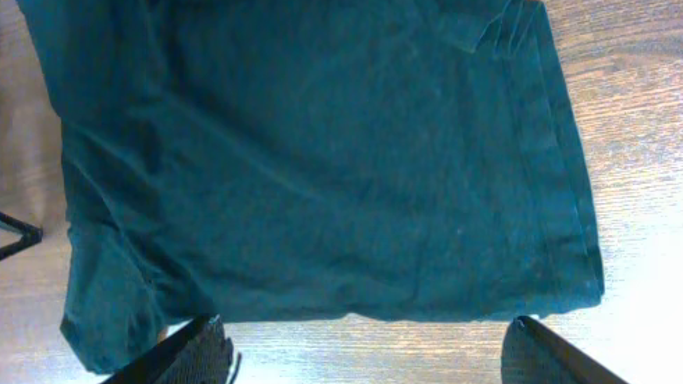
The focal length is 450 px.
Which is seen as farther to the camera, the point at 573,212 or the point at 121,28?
the point at 121,28

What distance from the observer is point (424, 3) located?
1.032ft

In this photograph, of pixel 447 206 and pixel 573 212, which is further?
pixel 447 206

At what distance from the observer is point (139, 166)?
1.362 ft

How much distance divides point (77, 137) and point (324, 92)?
248 millimetres

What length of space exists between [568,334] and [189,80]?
35.9 cm

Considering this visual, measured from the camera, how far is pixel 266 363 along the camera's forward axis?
0.393 meters

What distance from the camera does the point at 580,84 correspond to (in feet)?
0.929

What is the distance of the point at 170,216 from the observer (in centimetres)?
41.2

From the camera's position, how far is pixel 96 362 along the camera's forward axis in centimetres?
45.4

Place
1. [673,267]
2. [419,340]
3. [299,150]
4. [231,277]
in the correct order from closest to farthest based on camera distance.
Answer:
[673,267] → [419,340] → [299,150] → [231,277]

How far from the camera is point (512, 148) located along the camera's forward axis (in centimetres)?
30.1

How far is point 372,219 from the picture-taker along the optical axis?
1.123 feet

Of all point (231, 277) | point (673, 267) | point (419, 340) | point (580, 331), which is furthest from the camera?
point (231, 277)

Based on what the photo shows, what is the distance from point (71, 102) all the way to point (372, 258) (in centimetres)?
32.2

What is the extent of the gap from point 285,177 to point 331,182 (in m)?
0.041

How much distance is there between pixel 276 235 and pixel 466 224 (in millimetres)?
154

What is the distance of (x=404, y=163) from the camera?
330 mm

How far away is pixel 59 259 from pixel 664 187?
1.777 feet

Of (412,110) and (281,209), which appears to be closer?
(412,110)

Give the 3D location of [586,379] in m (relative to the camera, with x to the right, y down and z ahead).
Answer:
(0.036, 0.027, 0.065)

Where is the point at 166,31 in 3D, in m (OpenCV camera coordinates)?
(-0.156, -0.144, 0.405)

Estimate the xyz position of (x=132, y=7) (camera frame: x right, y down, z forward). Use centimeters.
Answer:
(-19.1, -16.9, 41.5)
